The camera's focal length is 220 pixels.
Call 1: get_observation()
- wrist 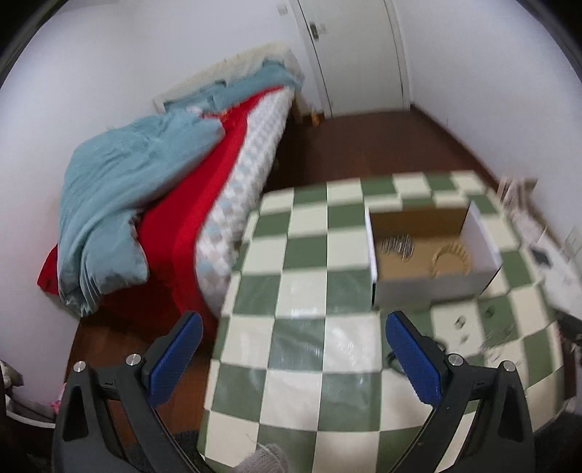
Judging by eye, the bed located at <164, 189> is 56.6 centimetres from the camera.
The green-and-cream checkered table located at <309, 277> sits 34.5 centimetres from the camera.
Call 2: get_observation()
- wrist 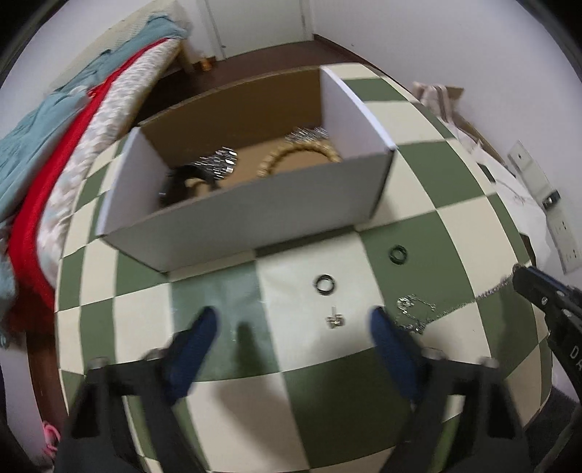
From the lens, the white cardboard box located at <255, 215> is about 12.0 centimetres away.
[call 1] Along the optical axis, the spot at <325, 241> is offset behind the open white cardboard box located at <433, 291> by 14.8 centimetres.
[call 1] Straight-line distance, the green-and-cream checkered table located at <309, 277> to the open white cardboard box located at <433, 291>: 18.6 centimetres.
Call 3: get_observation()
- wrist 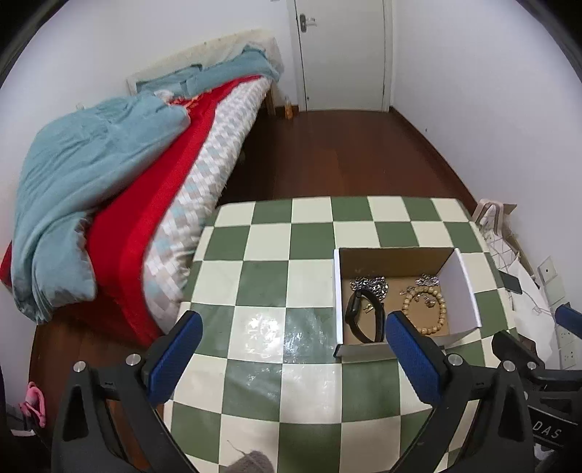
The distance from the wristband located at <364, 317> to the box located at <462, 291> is 14.1 centimetres.
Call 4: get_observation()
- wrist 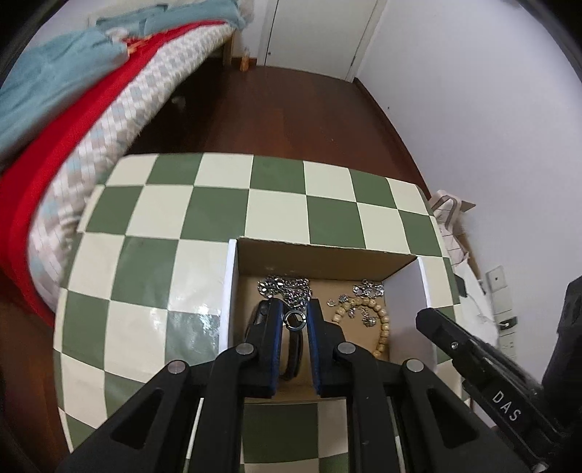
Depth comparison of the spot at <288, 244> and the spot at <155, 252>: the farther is the spot at <155, 252>.
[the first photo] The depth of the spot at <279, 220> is 45.1 centimetres.
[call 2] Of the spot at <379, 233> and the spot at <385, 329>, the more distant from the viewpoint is the spot at <379, 233>.
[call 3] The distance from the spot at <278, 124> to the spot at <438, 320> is 192.5 centimetres.
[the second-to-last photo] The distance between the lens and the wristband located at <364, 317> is 28.0 centimetres.
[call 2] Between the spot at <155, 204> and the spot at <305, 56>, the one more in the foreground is the spot at <155, 204>.
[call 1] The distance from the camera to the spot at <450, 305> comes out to 24.5 centimetres.
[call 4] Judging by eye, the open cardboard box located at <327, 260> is 19.8 centimetres from the camera.
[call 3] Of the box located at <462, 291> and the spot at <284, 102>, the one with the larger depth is the spot at <284, 102>.
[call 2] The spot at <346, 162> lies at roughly 9.7 centimetres from the camera.
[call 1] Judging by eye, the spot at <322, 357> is 25.9 centimetres from the camera.
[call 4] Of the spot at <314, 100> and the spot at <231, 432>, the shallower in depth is the spot at <231, 432>.
